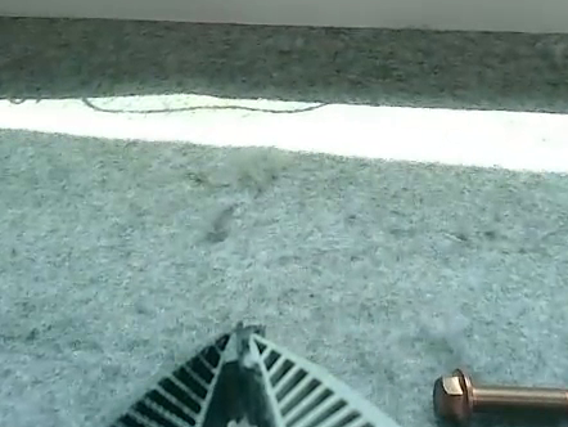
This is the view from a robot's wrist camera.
the point at (x=458, y=145) distance from viewpoint: 33.4 centimetres.
the point at (x=212, y=305) z-depth: 25.3 centimetres.
camera depth of the point at (x=432, y=221): 28.9 centimetres.
relative depth the point at (x=522, y=333) wrt the point at (x=455, y=385): 3.2 centimetres.
measured depth of the point at (x=387, y=338): 23.8 centimetres.
the point at (x=383, y=194) depth value: 30.5 centimetres.
the point at (x=432, y=221) / the point at (x=212, y=305) distance: 11.7 centimetres.
